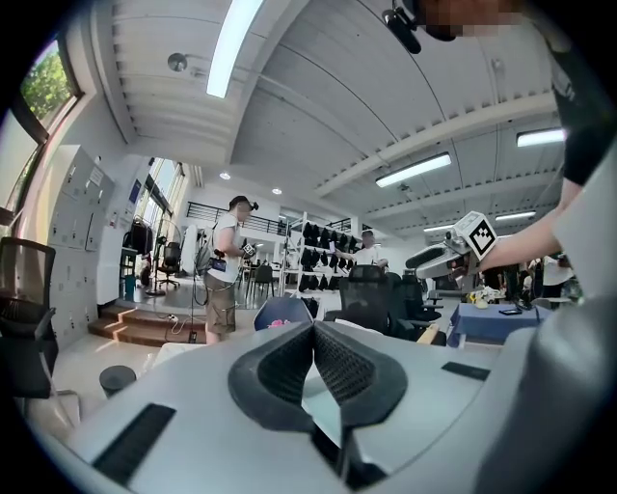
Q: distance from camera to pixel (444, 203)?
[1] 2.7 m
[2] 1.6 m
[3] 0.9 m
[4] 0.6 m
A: 1
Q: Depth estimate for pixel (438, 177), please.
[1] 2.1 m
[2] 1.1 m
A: 1
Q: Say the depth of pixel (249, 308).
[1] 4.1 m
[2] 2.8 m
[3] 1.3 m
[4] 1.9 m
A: 2
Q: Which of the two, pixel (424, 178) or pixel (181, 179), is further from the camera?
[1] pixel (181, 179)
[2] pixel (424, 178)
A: 1
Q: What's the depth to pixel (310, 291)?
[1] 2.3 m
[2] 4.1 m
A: 1
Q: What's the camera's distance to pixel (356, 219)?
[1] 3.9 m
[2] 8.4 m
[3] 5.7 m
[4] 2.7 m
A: 1
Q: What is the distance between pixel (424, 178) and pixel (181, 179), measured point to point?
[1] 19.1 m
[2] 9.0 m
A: 2
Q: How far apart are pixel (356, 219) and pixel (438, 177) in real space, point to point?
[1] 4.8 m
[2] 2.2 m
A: 2
